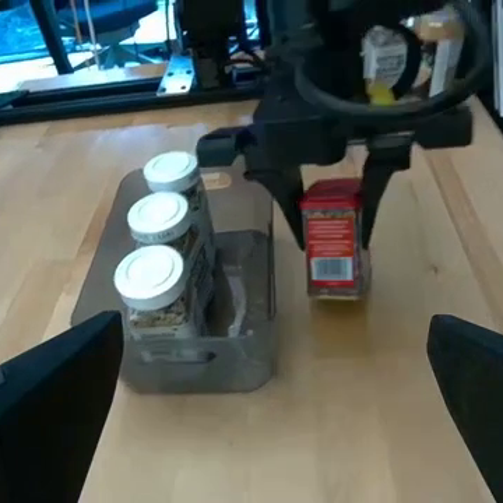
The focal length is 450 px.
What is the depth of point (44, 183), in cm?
58.2
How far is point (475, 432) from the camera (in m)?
0.09
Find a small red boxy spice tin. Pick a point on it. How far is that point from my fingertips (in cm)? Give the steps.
Where the fingertips would meet: pixel (265, 335), depth ≈ 11.0 cm
Small red boxy spice tin: pixel (334, 239), depth ≈ 33.0 cm
Forward = object depth − fingertip depth = 33.0 − 11.0 = 22.0 cm
Right of the fingertips ≈ 7.1 cm
Down from the fingertips ≈ -3.1 cm
Distance = √(forward² + right² + down²) = √(22.0² + 7.1² + (-3.1)²) = 23.3 cm
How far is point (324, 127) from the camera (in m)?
0.24
